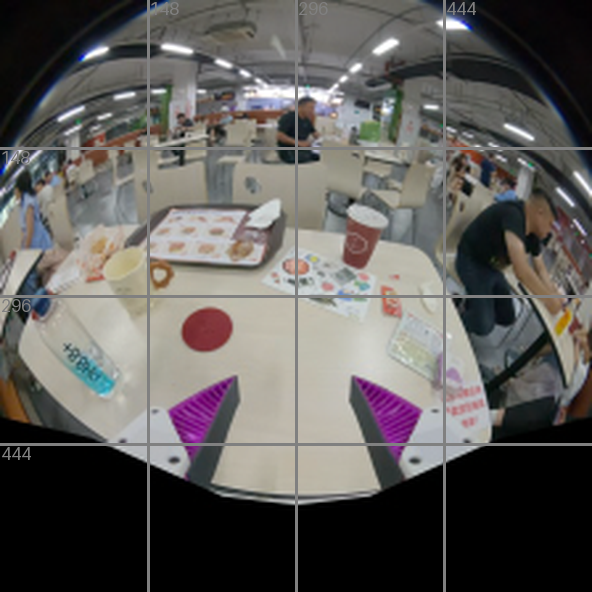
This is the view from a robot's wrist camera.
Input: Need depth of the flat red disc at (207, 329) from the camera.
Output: 14.3 inches, roughly.
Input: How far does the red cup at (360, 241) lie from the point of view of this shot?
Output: Looks like 18.3 inches.
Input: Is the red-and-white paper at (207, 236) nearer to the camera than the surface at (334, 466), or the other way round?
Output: It looks like the surface at (334, 466) is nearer.
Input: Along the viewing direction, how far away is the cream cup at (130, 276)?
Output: Maybe 11.9 inches.
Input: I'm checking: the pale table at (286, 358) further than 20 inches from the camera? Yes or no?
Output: No
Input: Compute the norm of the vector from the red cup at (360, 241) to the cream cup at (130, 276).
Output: Around 17.4 inches, point to point.
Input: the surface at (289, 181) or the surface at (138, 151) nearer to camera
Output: The nearer one is the surface at (289, 181).
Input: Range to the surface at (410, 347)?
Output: About 14.7 inches from the camera.
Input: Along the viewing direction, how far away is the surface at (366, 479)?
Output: It's roughly 8.6 inches from the lens.
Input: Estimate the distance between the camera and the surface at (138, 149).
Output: About 59.8 inches from the camera.
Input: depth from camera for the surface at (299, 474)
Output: The depth is 8.8 inches.
